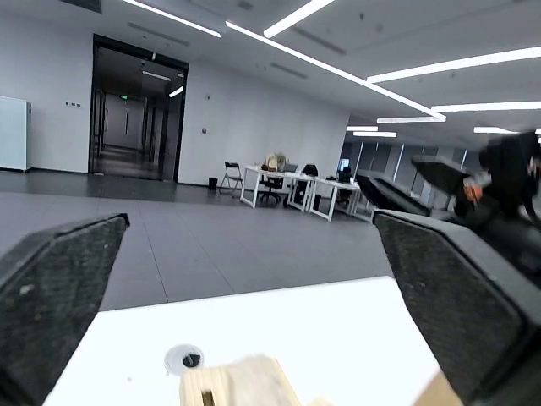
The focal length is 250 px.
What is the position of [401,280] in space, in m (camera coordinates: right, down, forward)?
(0.047, 0.024, 0.089)

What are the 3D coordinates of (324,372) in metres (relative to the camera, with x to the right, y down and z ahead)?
(0.095, 0.263, 0.419)

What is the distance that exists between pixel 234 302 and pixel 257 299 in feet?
0.179

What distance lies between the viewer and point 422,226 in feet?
0.257

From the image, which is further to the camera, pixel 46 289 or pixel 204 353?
pixel 204 353

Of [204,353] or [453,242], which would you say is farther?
[204,353]

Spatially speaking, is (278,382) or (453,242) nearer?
(453,242)

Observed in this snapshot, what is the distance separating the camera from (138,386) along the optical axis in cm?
33.0

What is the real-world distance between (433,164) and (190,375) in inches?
15.55

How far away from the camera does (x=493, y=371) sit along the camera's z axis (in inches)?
2.45

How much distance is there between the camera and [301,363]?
1.410ft

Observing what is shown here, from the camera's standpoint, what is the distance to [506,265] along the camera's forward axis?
6.5 cm

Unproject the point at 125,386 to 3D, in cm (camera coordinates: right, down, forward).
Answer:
(-17.8, 22.3, 32.5)

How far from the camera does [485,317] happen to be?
63mm

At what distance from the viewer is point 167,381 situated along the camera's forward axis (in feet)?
1.131

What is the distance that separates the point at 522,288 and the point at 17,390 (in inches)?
4.89

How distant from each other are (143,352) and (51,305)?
0.385 m

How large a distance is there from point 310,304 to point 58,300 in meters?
0.594

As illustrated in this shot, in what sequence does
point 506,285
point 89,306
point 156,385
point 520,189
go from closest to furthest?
point 506,285 < point 89,306 < point 520,189 < point 156,385

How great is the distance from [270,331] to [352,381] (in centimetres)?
15.8

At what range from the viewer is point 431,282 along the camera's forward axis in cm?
7.5

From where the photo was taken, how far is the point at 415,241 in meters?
0.081

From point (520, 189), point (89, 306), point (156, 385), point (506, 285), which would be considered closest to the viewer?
point (506, 285)
